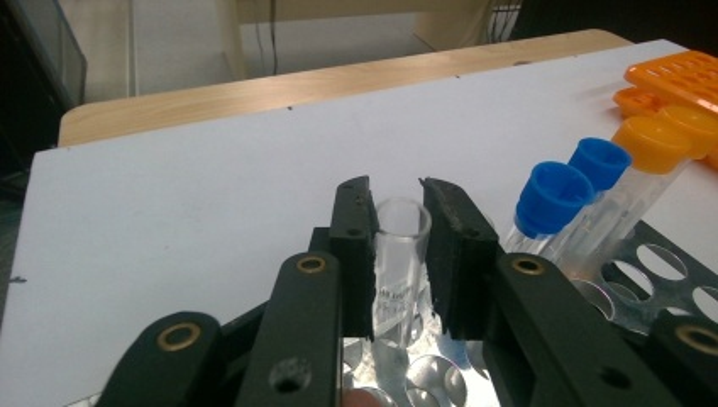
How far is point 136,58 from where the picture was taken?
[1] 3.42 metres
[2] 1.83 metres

[2] 1.83 metres

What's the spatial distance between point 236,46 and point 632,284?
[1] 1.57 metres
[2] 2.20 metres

[1] 1.57 metres

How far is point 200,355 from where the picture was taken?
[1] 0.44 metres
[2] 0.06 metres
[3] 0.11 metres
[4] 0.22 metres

[2] 0.06 metres

